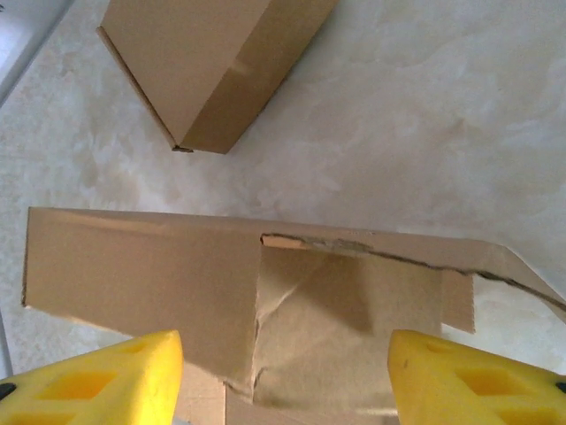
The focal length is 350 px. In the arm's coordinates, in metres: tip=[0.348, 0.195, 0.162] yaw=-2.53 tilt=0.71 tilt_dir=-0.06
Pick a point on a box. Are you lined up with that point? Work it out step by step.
Box: pixel (205, 62)
Going straight down, the gripper lands at: (417, 265)
Offset right in the picture ≈ -0.125 m
Offset up in the picture ≈ 0.135 m
Picture right, in the arm's axes = (cos(yaw), sin(yaw)) = (cos(-2.53), sin(-2.53)) = (-0.819, -0.574)
Picture up, in the arm's axes = (-sin(yaw), cos(yaw)) = (0.574, -0.819)
Move = offset right × picture right + offset up × picture up = -0.125 × (-0.819, -0.574) + 0.135 × (0.574, -0.819) = (0.180, -0.039) m
New position = tip + move = (0.348, 0.195) + (0.180, -0.039) = (0.528, 0.156) m
Length of the move = √(0.180² + (-0.039)²) = 0.184 m
Lined up (within 0.02 m)? 0.184 ≥ 0.02, so no
